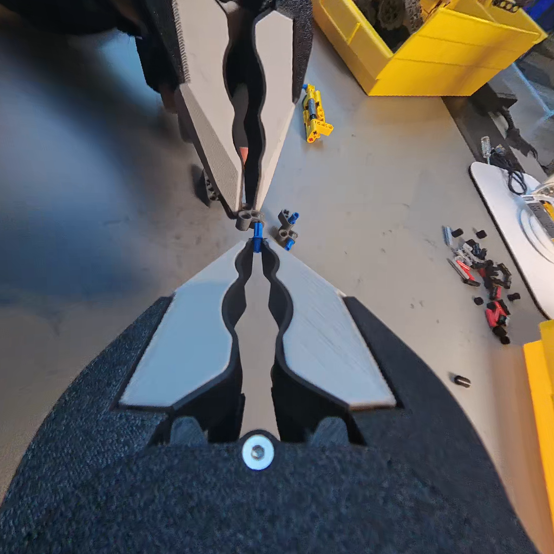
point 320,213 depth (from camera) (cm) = 25.1
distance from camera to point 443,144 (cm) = 39.2
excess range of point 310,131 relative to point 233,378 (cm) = 20.3
